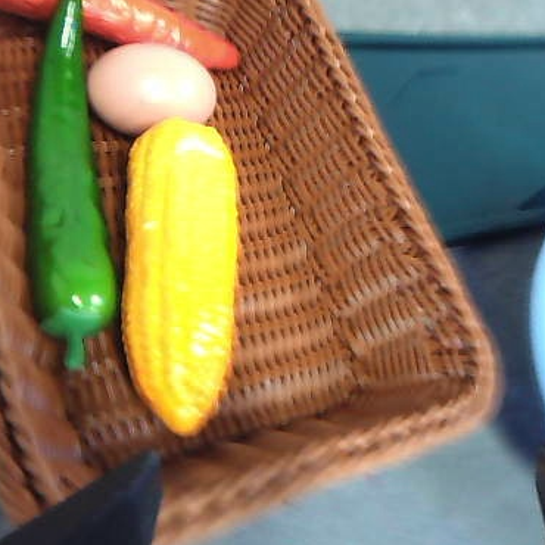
the tan egg from gripper fingertips:
24.6 cm
camera depth of the brown wicker basket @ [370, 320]:
32.6 cm
fingertip-to-brown wicker basket lateral offset:
right 0.8 cm
lateral correction for the green pepper:
left
remaining end effector advance to the yellow corn:
14.1 cm
left or right from the fingertips to the flat black tray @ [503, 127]:
right
the yellow corn offset left or right of the fingertips:
left 6.7 cm
